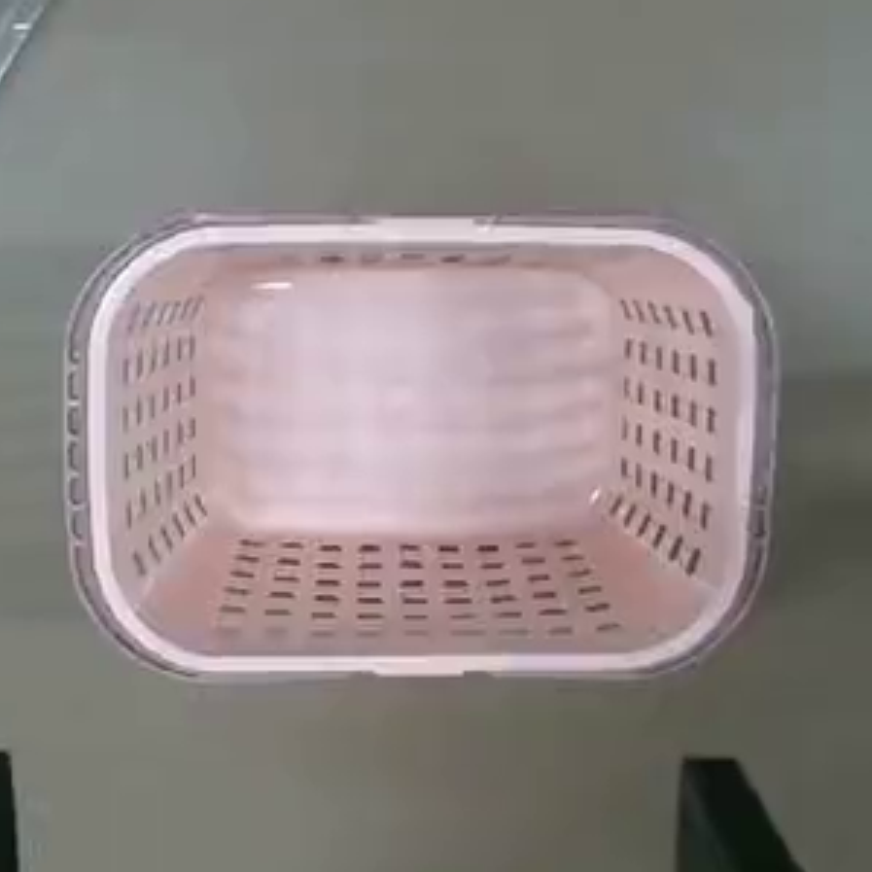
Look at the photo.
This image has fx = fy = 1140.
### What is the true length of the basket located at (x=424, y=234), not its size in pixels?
30 centimeters

